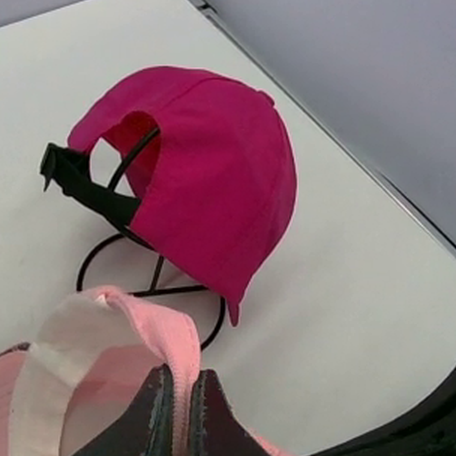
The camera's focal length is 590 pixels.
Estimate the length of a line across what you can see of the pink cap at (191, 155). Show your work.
Actual size: about 15.2 cm
Opposite edges: (115, 86), (280, 236)
Size in the image = sqrt((280 - 115)^2 + (236 - 86)^2) = 223 px
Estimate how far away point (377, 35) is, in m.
0.697
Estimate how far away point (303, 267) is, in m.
0.637
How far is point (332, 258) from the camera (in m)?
0.656
